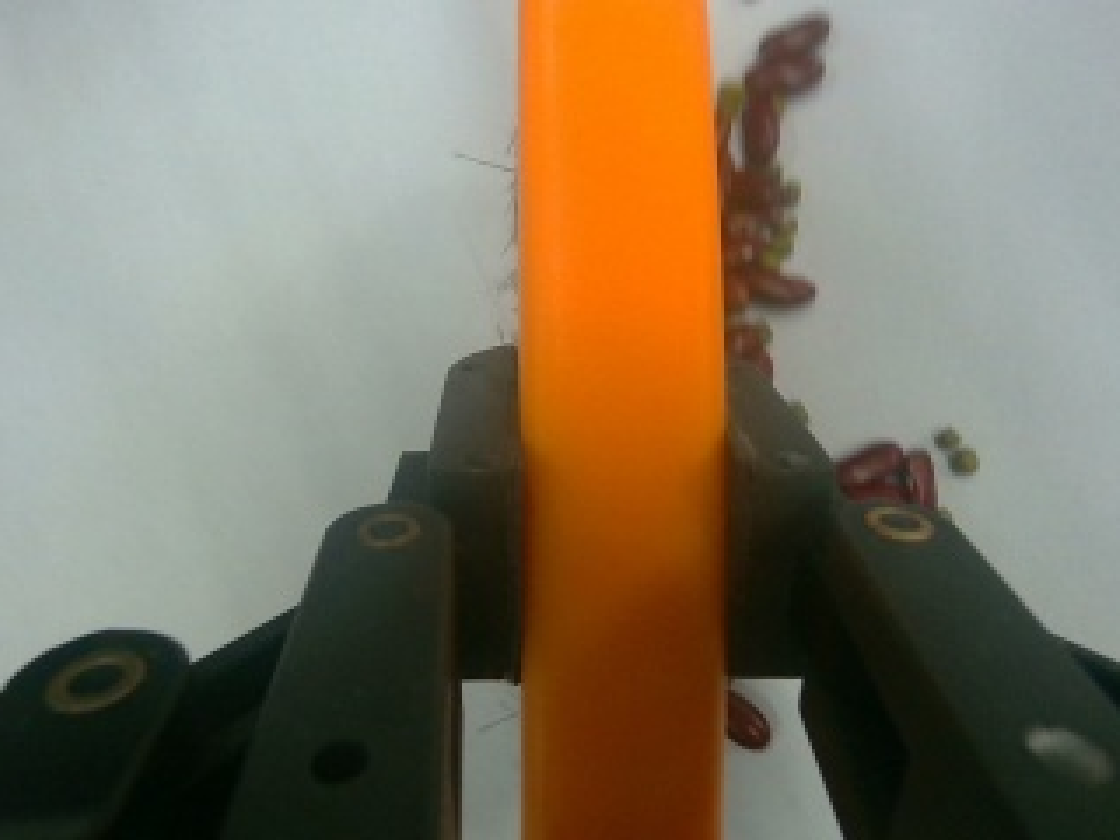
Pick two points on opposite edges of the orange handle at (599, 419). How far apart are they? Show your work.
True span ≈ 2.1 cm
Edges: (523, 420), (723, 418)
Span in the image = √((723 - 523)² + (420 - 418)²) = 200 px
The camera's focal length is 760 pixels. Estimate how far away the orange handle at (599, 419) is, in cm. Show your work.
Depth = focal length × true span / span in the image = 760 × 2.1 / 200 = 8.0 cm
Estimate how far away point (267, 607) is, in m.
0.176
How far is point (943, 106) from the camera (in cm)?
15.9
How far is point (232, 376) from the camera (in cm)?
18.5
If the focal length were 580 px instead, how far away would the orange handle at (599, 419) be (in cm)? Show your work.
Depth = focal length × true span / span in the image = 580 × 2.1 / 200 = 6.1 cm
